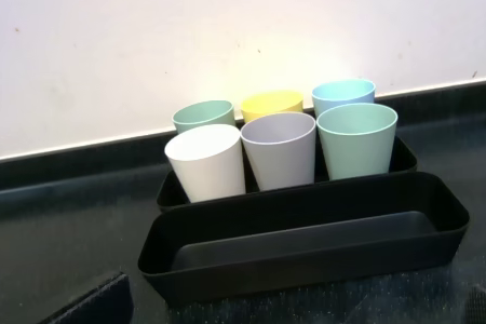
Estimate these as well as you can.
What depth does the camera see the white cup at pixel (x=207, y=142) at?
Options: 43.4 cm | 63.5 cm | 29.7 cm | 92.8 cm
43.4 cm
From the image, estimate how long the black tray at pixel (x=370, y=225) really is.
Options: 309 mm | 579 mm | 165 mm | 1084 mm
309 mm
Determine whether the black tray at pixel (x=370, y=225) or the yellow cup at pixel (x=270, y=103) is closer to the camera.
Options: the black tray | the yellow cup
the black tray
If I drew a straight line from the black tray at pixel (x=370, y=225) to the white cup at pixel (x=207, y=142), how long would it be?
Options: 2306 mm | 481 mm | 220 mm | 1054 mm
220 mm
